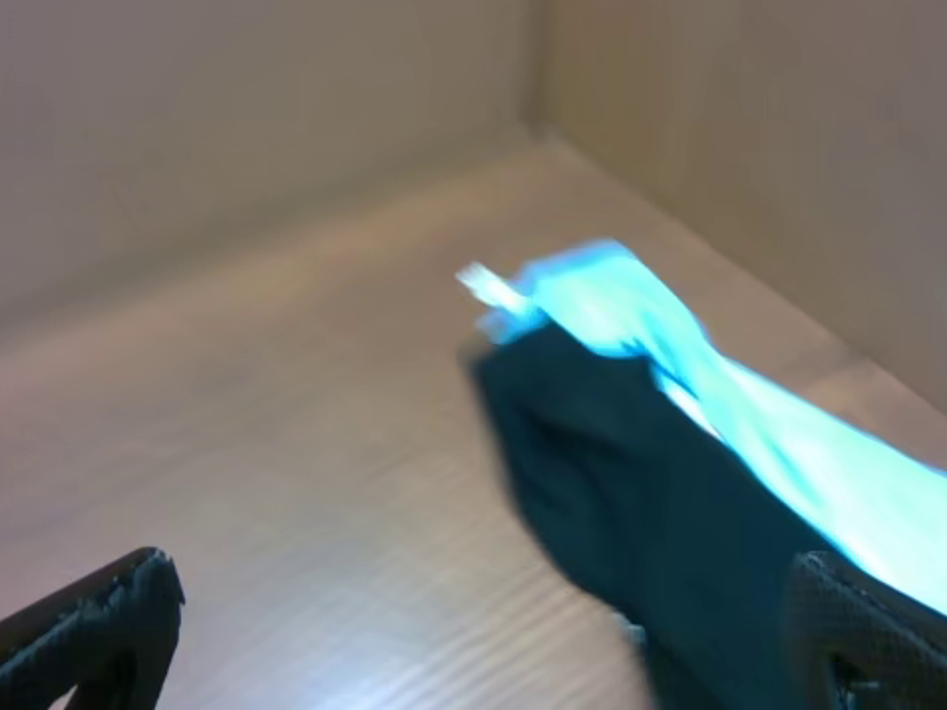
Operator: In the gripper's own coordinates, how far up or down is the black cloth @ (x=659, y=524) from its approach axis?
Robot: down by 189 mm
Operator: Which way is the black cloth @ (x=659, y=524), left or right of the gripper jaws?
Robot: right
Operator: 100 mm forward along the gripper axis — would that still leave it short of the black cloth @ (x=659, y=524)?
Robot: yep
